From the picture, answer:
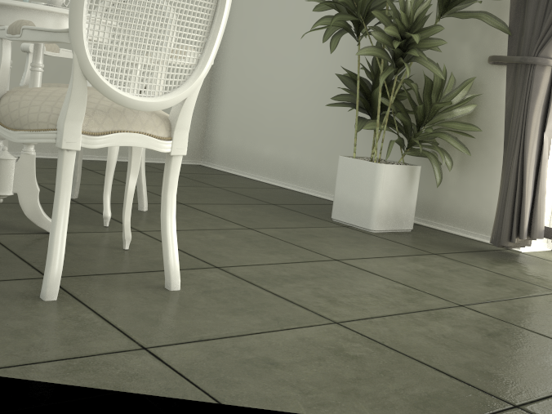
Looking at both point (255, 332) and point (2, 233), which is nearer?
point (255, 332)

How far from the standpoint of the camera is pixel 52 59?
5.03 meters

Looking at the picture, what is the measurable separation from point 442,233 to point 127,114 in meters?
2.34

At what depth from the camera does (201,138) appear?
234 inches

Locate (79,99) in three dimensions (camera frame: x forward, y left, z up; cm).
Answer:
(192, 53, 29)

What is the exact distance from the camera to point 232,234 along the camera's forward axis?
126 inches

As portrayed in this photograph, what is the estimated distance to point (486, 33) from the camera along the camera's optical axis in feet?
12.6

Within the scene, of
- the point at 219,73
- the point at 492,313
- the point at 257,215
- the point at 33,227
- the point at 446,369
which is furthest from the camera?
the point at 219,73

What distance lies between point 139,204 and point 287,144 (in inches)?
72.4

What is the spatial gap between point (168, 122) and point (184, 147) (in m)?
0.09

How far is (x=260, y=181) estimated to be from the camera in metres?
5.29

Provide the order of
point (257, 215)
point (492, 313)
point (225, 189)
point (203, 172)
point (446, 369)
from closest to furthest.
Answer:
point (446, 369) < point (492, 313) < point (257, 215) < point (225, 189) < point (203, 172)

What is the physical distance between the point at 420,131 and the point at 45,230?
6.20ft

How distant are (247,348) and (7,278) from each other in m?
0.80

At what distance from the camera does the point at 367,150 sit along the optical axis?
14.8 ft

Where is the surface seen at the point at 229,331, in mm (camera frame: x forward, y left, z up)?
(1917, 121, -322)

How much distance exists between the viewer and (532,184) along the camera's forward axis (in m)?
3.32

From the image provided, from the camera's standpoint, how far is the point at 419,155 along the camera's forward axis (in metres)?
3.85

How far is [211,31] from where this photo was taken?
209 cm

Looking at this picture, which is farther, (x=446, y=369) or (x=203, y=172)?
(x=203, y=172)

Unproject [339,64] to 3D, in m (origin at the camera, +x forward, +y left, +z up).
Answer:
(4.71, -0.42, 0.94)

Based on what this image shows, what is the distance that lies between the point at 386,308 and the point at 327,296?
0.64 feet

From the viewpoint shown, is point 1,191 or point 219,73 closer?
point 1,191
